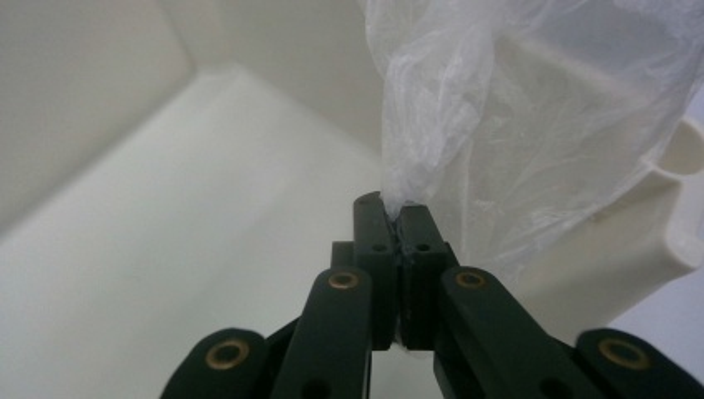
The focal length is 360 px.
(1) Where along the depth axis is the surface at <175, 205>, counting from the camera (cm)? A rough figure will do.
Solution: Around 15 centimeters.
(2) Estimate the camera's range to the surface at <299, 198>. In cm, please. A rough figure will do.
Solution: Around 15 centimeters.
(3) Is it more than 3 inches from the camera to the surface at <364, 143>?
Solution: Yes.
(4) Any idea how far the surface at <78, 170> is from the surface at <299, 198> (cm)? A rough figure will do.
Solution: Around 10 centimeters.
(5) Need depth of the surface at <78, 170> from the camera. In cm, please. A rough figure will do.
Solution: Around 15 centimeters.
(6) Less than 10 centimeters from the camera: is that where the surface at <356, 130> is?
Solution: No.
